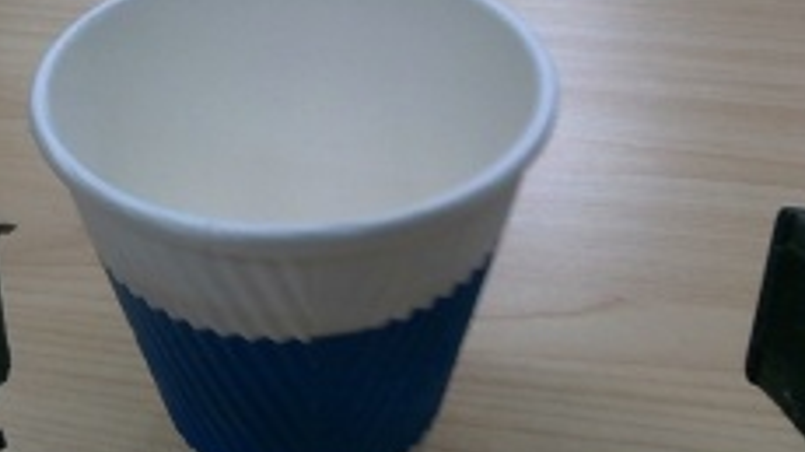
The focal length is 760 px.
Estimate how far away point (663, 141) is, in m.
0.251
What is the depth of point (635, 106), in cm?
26.7
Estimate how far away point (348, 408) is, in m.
0.120
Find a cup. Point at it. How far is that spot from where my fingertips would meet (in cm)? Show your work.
Where the fingertips would meet: pixel (373, 232), depth ≈ 11.2 cm
Cup: pixel (295, 103), depth ≈ 15.6 cm
Ahead = object depth - fingertip depth = 15.6 - 11.2 = 4.4 cm
Right of the fingertips ≈ -1.2 cm
Down from the fingertips ≈ -2.4 cm
Straight-line distance = √(ahead² + right² + down²) = √(4.4² + (-1.2)² + (-2.4)²) = 5.2 cm
